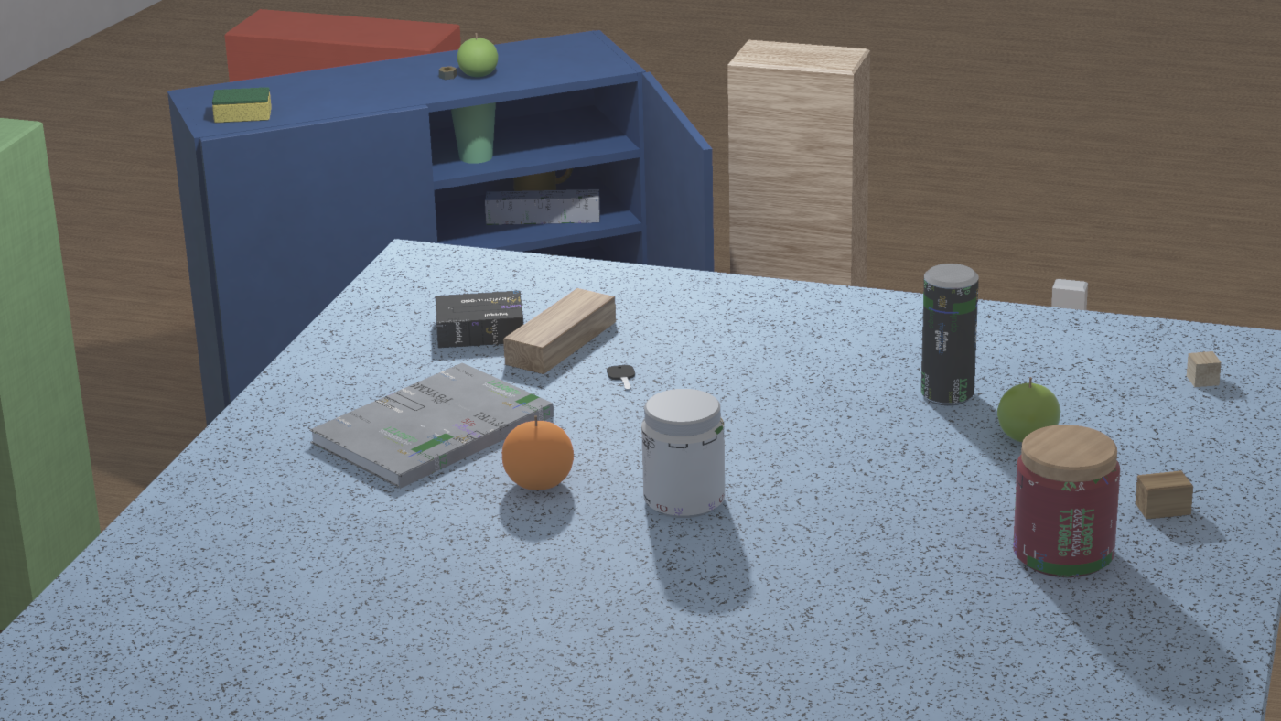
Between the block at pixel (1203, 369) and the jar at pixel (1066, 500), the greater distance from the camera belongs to the block.
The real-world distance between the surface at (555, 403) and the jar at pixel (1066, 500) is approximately two feet.
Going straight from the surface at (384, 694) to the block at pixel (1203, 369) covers three feet.
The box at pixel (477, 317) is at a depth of eight feet.
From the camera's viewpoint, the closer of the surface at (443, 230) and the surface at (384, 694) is the surface at (384, 694).
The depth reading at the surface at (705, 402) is seven feet.
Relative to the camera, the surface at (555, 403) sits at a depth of eight feet.
